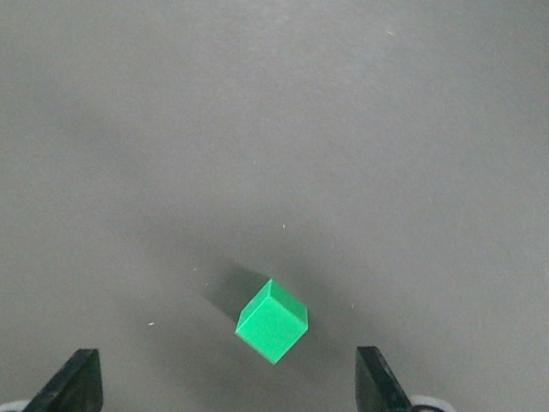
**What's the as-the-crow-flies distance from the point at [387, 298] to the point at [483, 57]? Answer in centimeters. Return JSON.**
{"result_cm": 17.2}

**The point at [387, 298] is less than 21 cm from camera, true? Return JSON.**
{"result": false}

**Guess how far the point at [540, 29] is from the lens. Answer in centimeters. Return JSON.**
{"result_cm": 28.1}

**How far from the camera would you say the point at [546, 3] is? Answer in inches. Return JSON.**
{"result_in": 10.9}

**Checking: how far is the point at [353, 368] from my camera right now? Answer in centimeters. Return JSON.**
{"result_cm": 32.1}

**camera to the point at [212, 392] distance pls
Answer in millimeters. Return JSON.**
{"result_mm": 327}

